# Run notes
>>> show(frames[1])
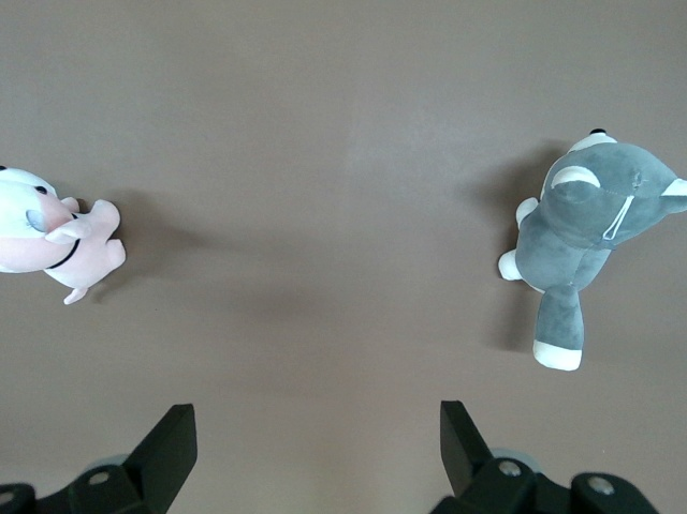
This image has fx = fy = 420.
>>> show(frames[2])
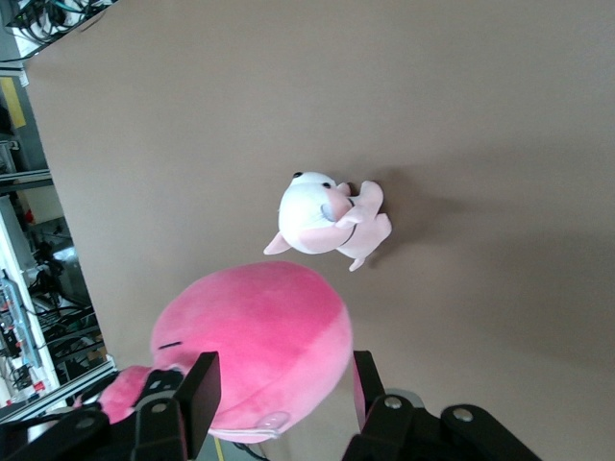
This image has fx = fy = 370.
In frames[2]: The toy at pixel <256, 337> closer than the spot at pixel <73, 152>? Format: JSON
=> {"result": true}
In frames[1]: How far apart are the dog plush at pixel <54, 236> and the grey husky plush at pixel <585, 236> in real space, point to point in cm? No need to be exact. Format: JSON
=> {"result_cm": 56}
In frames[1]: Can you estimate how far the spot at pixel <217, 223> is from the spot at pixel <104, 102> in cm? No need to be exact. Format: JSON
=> {"result_cm": 22}
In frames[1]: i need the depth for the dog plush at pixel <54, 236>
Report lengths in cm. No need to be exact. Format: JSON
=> {"result_cm": 43}
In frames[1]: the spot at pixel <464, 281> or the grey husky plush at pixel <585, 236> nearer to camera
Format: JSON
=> {"result": "grey husky plush at pixel <585, 236>"}
